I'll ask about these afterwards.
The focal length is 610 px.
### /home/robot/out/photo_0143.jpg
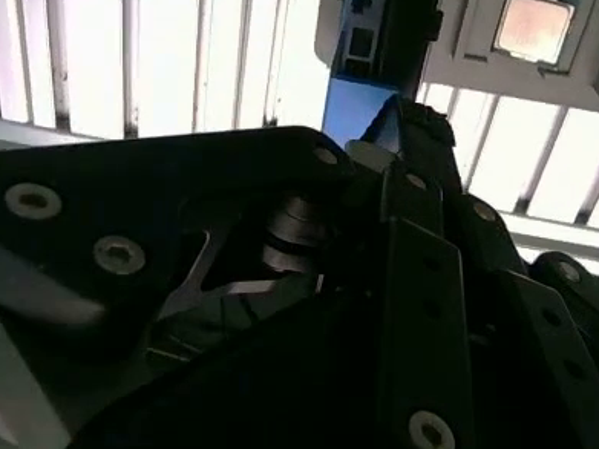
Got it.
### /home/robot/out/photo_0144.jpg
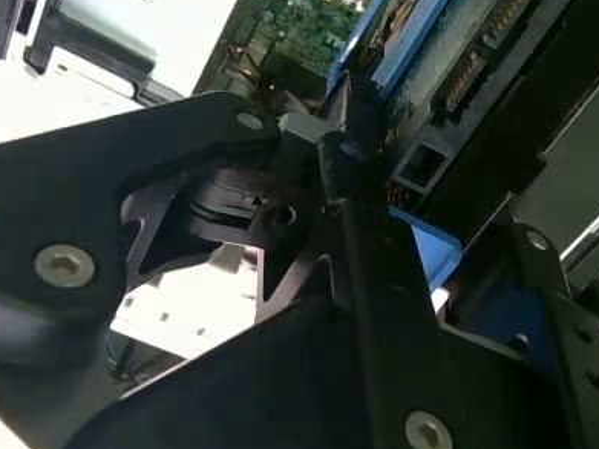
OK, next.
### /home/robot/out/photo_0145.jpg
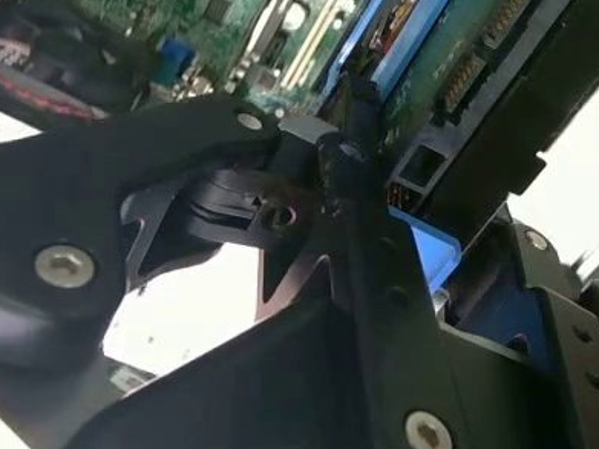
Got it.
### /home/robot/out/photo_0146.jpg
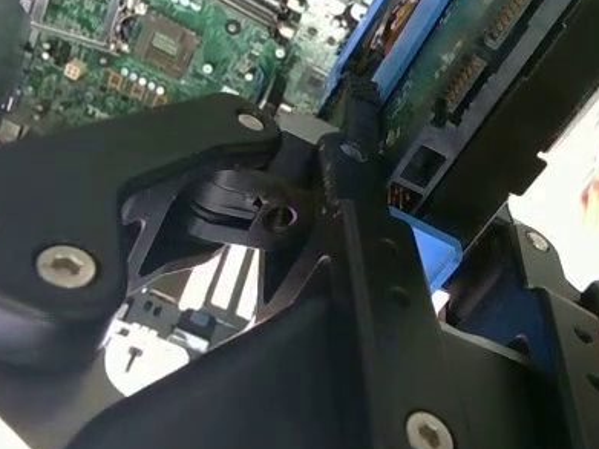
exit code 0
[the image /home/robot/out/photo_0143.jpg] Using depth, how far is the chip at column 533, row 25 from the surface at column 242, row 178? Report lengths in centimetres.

24cm.

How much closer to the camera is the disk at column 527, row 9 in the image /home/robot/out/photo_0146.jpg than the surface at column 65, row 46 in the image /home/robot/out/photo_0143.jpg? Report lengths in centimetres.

25cm.

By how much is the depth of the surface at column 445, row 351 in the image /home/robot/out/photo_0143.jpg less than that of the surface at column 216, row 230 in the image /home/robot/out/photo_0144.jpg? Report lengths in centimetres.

4cm.

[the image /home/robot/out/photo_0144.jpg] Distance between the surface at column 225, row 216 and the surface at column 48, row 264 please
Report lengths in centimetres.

5cm.

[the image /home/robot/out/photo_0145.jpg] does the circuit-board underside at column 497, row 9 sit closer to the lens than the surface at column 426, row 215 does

Yes.

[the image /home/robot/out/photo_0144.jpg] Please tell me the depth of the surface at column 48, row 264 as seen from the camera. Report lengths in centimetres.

7cm.

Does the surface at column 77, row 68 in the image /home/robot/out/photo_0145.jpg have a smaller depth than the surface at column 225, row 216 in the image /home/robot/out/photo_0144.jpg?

No.

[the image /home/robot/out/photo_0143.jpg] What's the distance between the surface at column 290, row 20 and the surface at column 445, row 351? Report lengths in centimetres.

27cm.

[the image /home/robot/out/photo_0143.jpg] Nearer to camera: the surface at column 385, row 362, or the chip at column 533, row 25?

The surface at column 385, row 362.

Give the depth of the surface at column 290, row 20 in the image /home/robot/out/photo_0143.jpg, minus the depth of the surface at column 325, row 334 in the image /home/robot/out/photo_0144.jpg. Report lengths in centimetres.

23cm.

